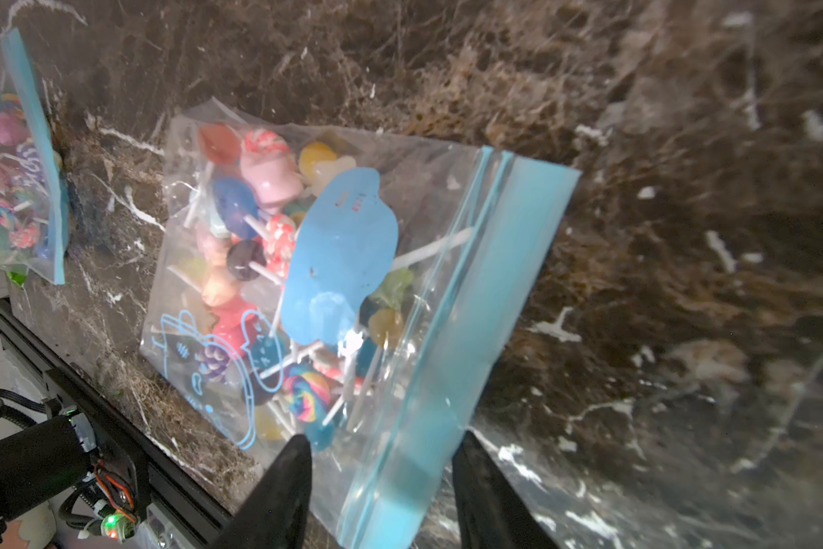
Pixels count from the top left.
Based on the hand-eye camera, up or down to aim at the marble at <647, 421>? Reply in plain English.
Up, as the camera sees it.
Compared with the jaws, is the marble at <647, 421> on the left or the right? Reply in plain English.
Hmm, right.
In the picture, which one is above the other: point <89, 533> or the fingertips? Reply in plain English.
The fingertips appear above point <89, 533> in the picture.
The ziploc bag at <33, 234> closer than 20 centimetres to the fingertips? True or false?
false
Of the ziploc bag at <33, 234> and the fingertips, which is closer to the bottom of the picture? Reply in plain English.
The fingertips are nearer the bottom of the picture than the ziploc bag at <33, 234>.
